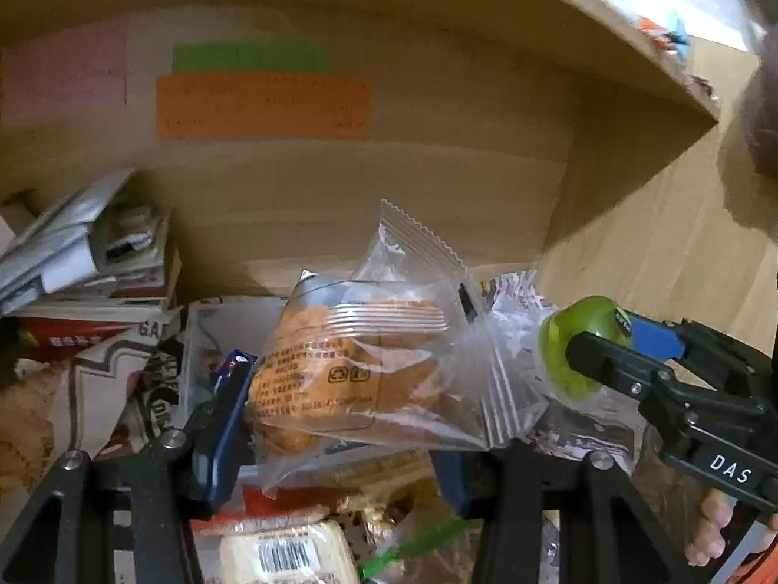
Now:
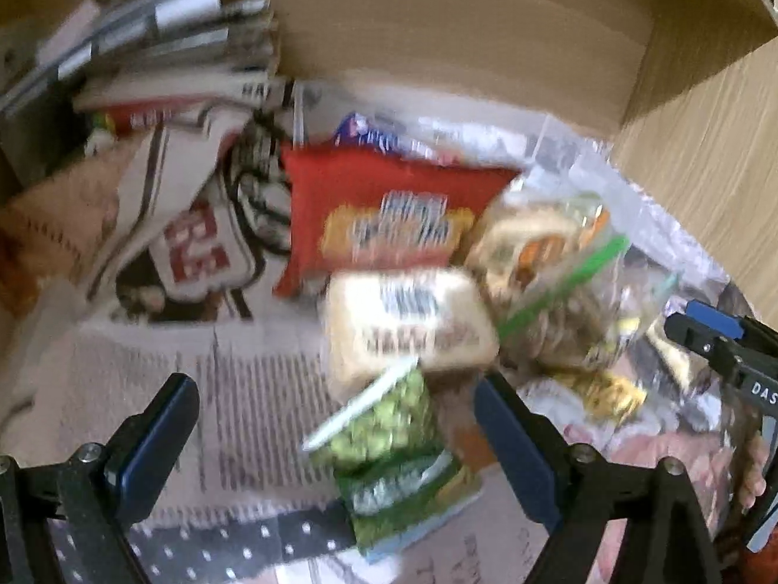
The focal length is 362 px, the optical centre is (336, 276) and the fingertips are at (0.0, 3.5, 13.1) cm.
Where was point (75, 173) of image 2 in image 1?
[11, 397]
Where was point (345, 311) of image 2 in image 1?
[232, 567]
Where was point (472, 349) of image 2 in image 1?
out of view
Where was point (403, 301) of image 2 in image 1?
[278, 558]
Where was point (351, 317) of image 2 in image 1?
[237, 573]
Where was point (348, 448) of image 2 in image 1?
out of view
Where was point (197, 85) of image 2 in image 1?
[101, 314]
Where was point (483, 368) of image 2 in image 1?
out of view
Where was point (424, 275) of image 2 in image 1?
[296, 533]
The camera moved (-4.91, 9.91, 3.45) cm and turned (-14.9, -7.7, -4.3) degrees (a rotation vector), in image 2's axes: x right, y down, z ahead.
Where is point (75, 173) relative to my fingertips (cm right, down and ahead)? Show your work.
In image 1: (11, 397)
Lens distortion: too large to triangulate
Depth by eye ≈ 20.6 cm
Right of the camera ≈ -19.2 cm
Down from the camera ≈ -7.6 cm
From the fingertips = (right, down, depth) - fingertips = (-19.2, -7.6, 20.6) - (0.0, 3.5, 13.1) = (-19.2, -11.1, 7.5) cm
Between the fingers? no
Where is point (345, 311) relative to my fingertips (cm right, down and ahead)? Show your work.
In image 1: (232, 567)
Lens distortion: too large to triangulate
Depth by eye ≈ 15.2 cm
Right of the camera = (x - centre x) × depth / focal length = (345 - 336) × 15.2 / 362 = 0.4 cm
Down from the camera = (y - centre y) × depth / focal length = (311 - 276) × 15.2 / 362 = 1.5 cm
From the fingertips = (right, down, depth) - fingertips = (0.4, 1.5, 15.2) - (0.0, 3.5, 13.1) = (0.4, -2.0, 2.1) cm
Between the fingers? no
